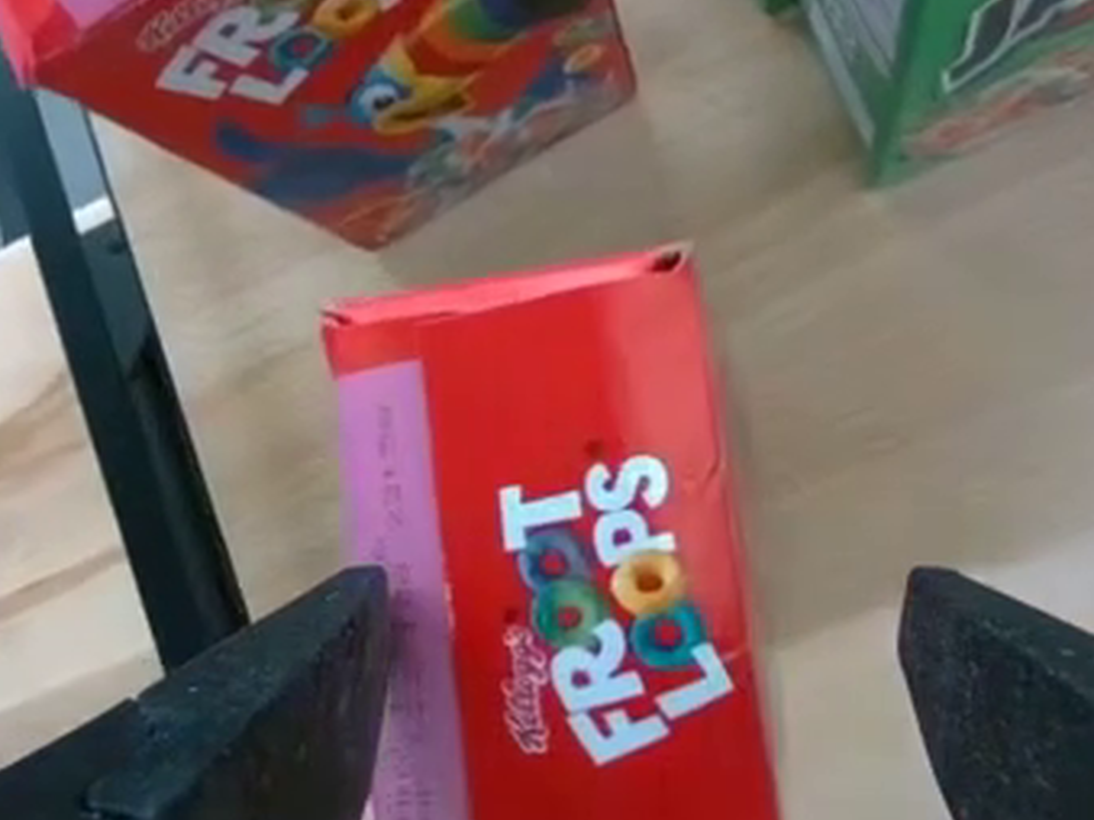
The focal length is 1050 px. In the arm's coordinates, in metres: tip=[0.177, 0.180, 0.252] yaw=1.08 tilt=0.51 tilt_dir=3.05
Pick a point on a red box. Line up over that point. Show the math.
Red box: at (563, 598)
Where the gripper would land: (651, 612)
Offset right in the picture: about -0.009 m
Offset up in the picture: about 0.002 m
Picture right, in the arm's axes = (cos(yaw), sin(yaw)) = (cos(1.08), sin(1.08)) = (0.471, 0.882)
Picture up, in the arm's axes = (-sin(yaw), cos(yaw)) = (-0.882, 0.471)
Move = offset right * picture right + offset up * picture up = -0.009 * (0.471, 0.882) + 0.002 * (-0.882, 0.471) = (-0.006, -0.007) m
Target = tip + move = (0.177, 0.180) + (-0.006, -0.007) = (0.171, 0.173) m
Distance to move = sqrt((-0.006)^2 + (-0.007)^2) = 0.009 m
Lined up already (within 0.02 m)? 0.009 < 0.02, so yes
